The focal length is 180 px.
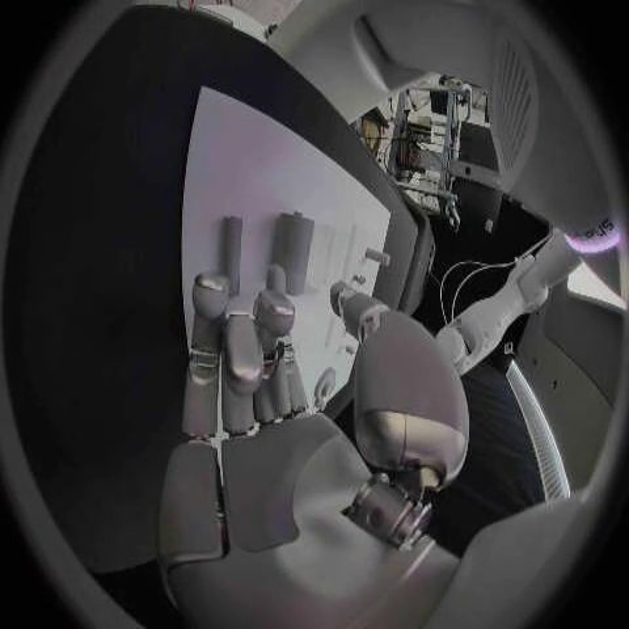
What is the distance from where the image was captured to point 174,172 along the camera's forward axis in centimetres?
8.4

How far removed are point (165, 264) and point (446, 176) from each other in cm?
133.8

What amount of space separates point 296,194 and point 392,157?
117.0cm

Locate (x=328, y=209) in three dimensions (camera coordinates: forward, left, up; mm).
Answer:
(198, -22, 101)

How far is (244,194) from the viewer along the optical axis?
0.407 ft

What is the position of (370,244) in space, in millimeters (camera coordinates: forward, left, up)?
(308, -113, 104)

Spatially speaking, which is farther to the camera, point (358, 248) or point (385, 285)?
point (385, 285)

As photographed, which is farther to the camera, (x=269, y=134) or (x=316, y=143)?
(x=316, y=143)

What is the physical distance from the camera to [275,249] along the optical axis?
0.167 metres

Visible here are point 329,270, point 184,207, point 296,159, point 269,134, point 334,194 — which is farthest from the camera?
point 329,270

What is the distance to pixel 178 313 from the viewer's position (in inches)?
4.72

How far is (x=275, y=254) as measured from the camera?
0.169 meters

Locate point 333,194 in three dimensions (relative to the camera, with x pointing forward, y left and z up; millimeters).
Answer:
(196, -29, 117)

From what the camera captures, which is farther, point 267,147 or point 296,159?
point 296,159

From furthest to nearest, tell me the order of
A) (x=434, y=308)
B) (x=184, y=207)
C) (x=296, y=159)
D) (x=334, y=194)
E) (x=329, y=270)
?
(x=434, y=308) → (x=329, y=270) → (x=334, y=194) → (x=296, y=159) → (x=184, y=207)

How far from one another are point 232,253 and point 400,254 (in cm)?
54.7

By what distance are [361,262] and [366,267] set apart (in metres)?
0.029

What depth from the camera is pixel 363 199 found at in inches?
9.81

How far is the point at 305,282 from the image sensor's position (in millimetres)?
216

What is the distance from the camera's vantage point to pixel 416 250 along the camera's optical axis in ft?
2.983

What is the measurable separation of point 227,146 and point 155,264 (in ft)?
0.282

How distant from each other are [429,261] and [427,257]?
0.195 metres

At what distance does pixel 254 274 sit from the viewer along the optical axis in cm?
15.9
